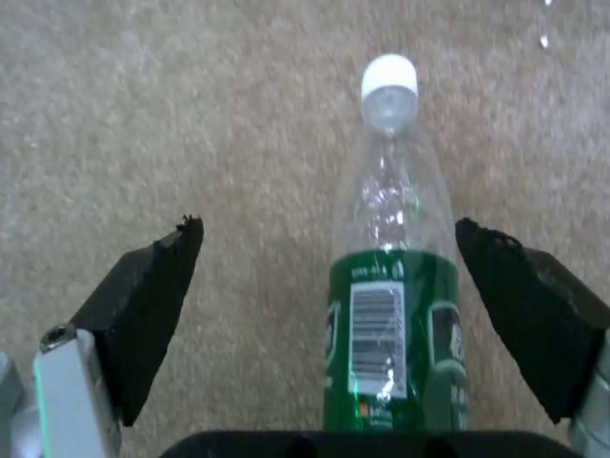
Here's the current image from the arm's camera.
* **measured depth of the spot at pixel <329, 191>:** 7 inches
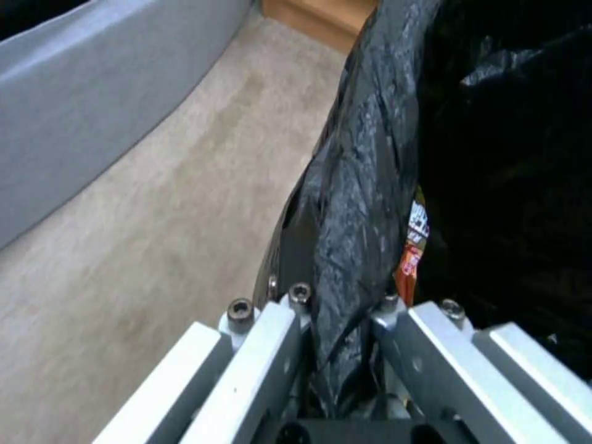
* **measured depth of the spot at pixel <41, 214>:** 18 inches
